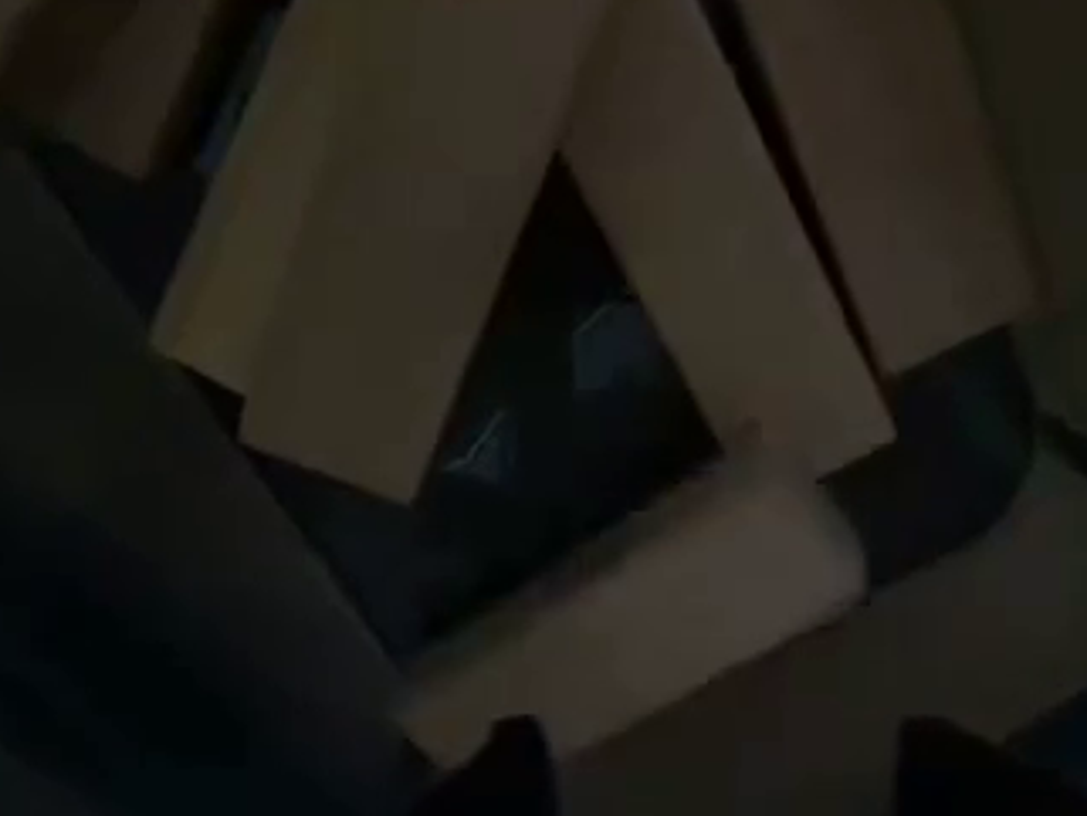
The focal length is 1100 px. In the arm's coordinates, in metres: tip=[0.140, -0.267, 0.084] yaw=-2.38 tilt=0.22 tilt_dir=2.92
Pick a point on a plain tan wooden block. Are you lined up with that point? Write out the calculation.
Plain tan wooden block: at (668, 160)
Spot straight below the gripper: (636, 441)
Gap right in the picture: about 0.003 m
Gap up in the picture: about 0.045 m
Picture right, in the arm's axes = (cos(yaw), sin(yaw)) = (cos(-2.38), sin(-2.38)) = (-0.724, -0.690)
Picture up, in the arm's axes = (-sin(yaw), cos(yaw)) = (0.690, -0.724)
Move = gap right * picture right + gap up * picture up = 0.003 * (-0.724, -0.690) + 0.045 * (0.690, -0.724) = (0.029, -0.035) m
New position = tip + move = (0.140, -0.267) + (0.029, -0.035) = (0.169, -0.302) m
Distance to move = sqrt(0.029^2 + (-0.035)^2) = 0.045 m
Lined up (within 0.02 m)? 0.045 >= 0.02, so no
